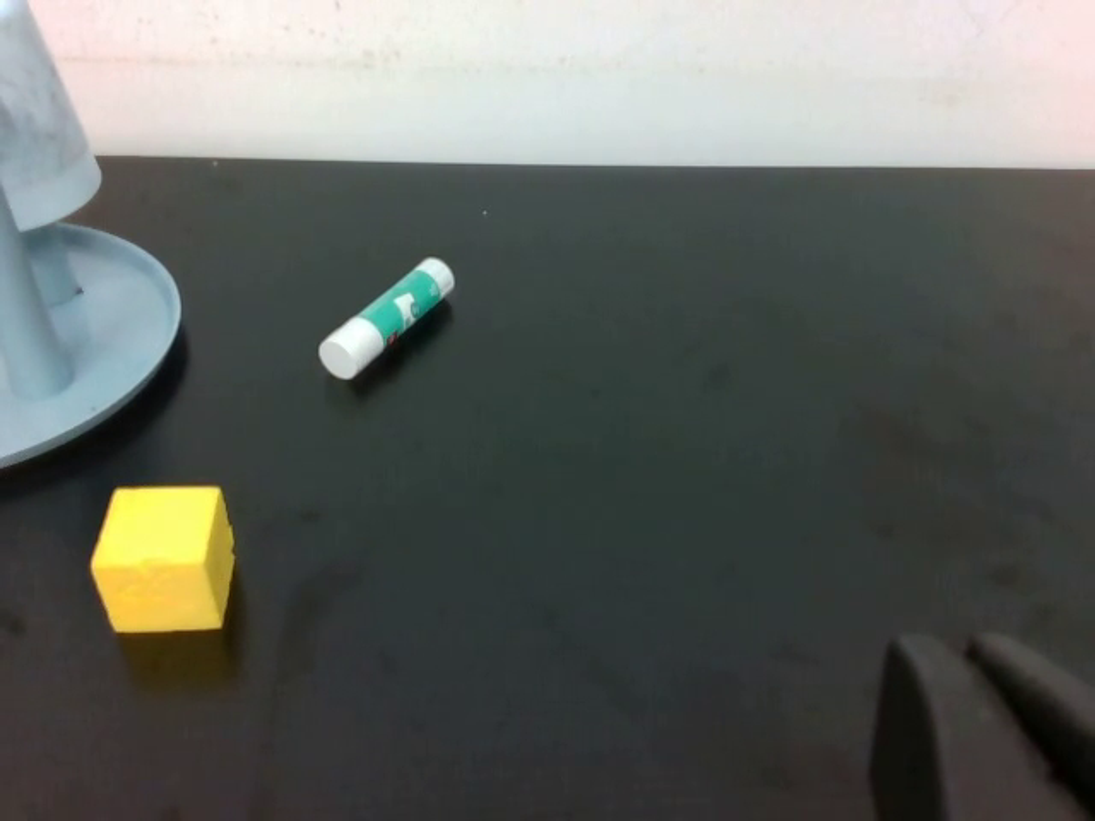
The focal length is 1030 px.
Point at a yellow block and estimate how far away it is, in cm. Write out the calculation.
Location: (161, 563)
Edges: (162, 488), (162, 630)
Apparent size = 630 − 488 = 142 px
Actual size ≈ 4.3 cm
Depth = focal length × actual size ÷ apparent size = 1030 × 4.3 ÷ 142 = 31.2 cm
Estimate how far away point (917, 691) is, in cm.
10.0
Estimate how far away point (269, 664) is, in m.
0.310
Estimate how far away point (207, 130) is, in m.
0.542
